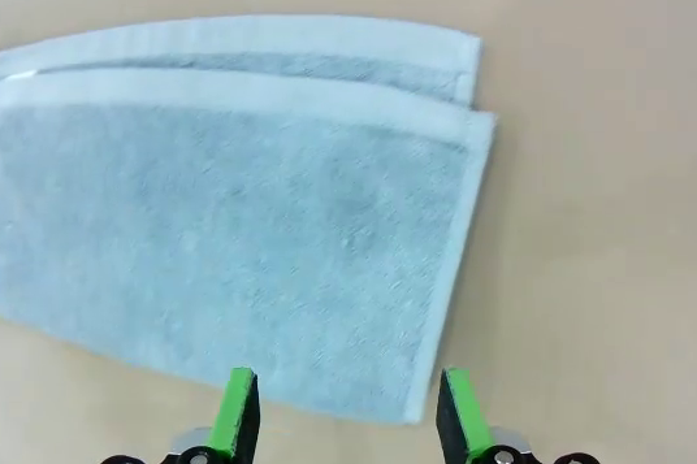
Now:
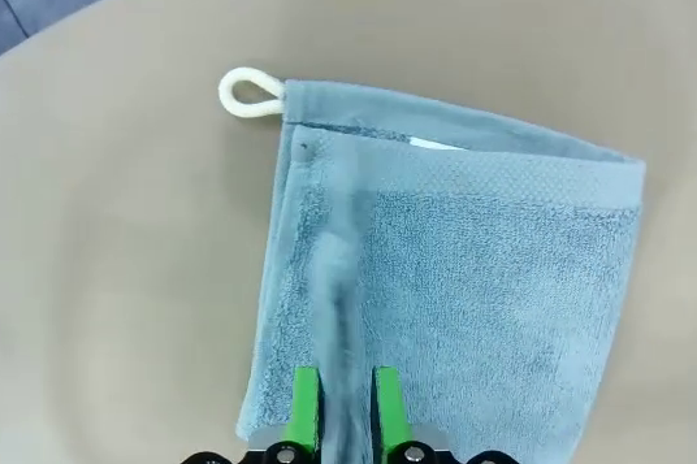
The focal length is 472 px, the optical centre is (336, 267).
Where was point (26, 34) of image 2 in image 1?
out of view
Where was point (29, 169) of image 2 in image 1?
out of view
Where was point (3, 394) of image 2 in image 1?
out of view
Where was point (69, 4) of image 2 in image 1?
out of view
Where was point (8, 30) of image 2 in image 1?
out of view
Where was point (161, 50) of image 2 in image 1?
out of view
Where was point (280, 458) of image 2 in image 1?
on the gripper
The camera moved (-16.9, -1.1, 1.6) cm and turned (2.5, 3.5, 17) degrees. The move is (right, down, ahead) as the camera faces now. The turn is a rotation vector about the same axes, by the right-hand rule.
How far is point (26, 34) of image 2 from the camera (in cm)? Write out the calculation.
Same point in image 1: out of view, so can't triangulate
Depth by eye ≈ 103.7 cm
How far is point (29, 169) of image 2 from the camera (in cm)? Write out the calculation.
Same point in image 1: out of view, so can't triangulate
Depth by eye ≈ 21.6 cm
